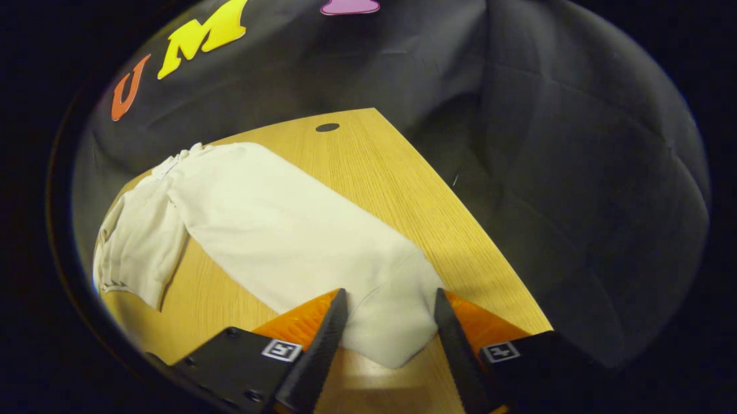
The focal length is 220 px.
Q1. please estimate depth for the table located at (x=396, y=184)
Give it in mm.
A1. Its depth is about 224 millimetres.

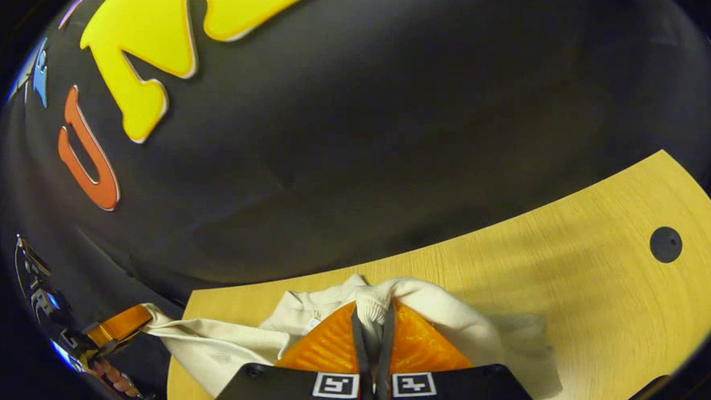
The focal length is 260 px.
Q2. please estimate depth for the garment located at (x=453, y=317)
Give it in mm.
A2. Its depth is about 116 millimetres.

